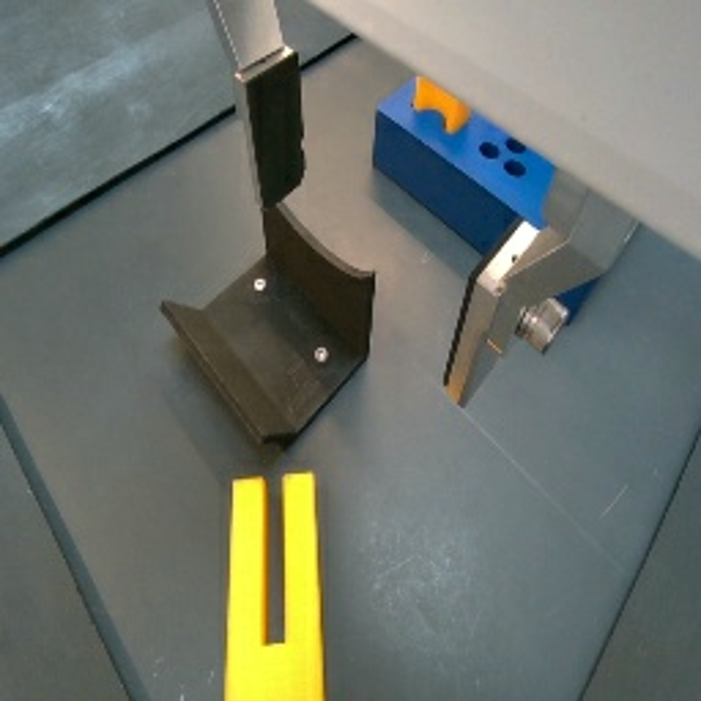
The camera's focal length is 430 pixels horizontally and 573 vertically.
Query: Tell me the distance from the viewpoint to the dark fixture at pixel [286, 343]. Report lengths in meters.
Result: around 0.341 m
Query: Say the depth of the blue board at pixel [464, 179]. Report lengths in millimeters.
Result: around 377 mm
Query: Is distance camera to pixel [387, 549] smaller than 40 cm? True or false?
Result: true
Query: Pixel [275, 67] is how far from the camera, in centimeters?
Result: around 14.6 cm
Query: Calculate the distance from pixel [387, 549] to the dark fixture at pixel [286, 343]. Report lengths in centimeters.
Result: around 14.0 cm
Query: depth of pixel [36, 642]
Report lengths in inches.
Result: around 8.8 in
